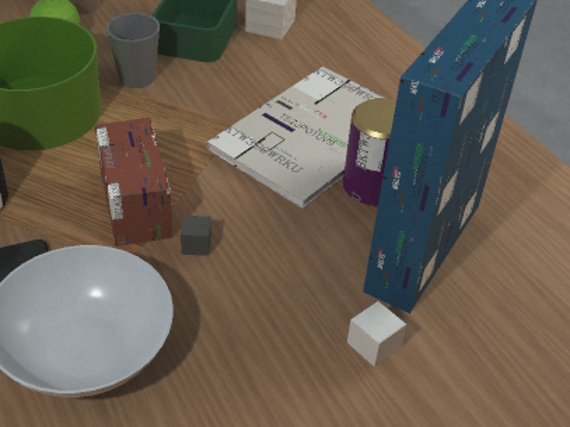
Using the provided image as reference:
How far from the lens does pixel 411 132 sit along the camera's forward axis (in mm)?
785

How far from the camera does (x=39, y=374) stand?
2.742 ft

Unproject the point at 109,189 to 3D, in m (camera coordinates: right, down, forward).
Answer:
(-0.190, -0.026, 0.932)

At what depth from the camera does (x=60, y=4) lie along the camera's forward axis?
122.2cm

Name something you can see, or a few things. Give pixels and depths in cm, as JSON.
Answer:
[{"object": "bin", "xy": [196, 13], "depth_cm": 133.4}]

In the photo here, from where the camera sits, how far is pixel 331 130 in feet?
3.70

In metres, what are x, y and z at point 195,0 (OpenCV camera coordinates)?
(-0.137, -0.325, 1.319)

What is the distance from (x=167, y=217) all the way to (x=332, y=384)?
0.26 meters

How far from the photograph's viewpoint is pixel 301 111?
1154 mm

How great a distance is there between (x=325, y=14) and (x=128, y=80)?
35.0cm

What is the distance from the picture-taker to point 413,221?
0.85 m

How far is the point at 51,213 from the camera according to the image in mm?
1009

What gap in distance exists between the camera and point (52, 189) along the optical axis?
1.04 m
